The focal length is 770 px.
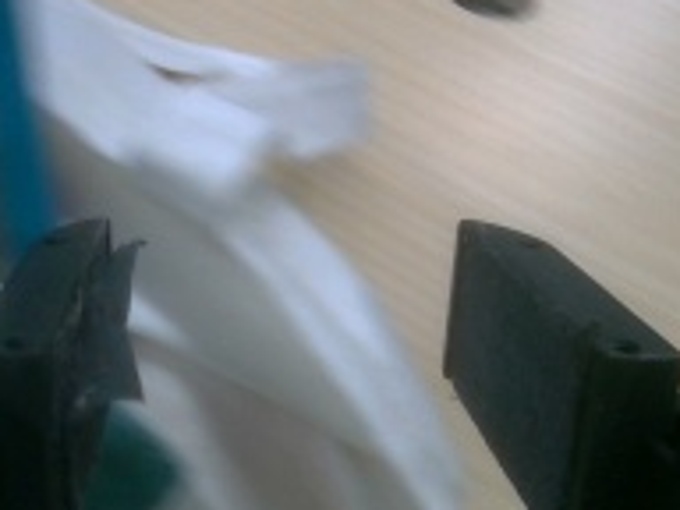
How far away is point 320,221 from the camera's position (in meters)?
0.295

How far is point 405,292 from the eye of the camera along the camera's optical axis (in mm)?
281

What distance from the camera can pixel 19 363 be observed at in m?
0.067

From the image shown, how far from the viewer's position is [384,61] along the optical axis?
0.364m

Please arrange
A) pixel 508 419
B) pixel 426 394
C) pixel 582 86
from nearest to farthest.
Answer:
pixel 508 419 → pixel 426 394 → pixel 582 86

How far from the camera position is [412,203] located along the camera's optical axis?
1.020 ft

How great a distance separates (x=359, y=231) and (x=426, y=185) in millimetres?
40

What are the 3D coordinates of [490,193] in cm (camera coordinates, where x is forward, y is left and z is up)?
(32.1, -5.8, 2.5)

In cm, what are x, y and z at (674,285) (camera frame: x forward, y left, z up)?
(30.3, -11.9, -1.0)

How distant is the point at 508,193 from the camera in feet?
1.057

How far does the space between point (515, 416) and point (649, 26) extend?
0.372 metres

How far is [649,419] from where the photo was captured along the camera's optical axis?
0.078 metres

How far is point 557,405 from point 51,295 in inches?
2.06

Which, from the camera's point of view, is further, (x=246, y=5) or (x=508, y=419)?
(x=246, y=5)

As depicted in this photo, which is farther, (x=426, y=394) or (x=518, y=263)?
(x=426, y=394)

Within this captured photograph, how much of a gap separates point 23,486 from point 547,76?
345mm

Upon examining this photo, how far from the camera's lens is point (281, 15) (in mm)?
374

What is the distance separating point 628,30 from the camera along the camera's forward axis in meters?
0.406

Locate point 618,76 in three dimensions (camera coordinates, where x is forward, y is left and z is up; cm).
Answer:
(38.0, -12.7, 8.4)

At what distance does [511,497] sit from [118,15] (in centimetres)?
26.8

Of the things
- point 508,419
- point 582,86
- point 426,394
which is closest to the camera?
point 508,419

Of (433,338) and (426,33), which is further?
(426,33)

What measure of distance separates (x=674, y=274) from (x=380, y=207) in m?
0.109
